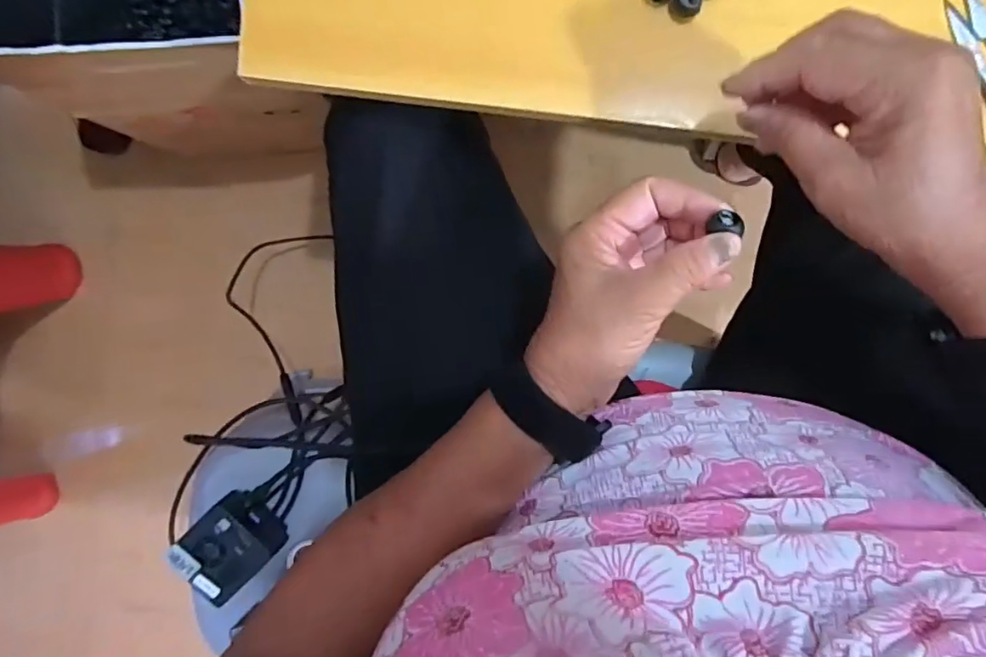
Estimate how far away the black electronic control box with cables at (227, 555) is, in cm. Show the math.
Opposite edges: (188, 583), (270, 507)
Real size ~ 10.9 cm
Size in the image = sqrt((270 - 188)**2 + (583 - 507)**2) = 112 px
Focal length ~ 570 px
Depth = focal length * real size / size in the image = 570 * 10.9 / 112 = 55.5 cm
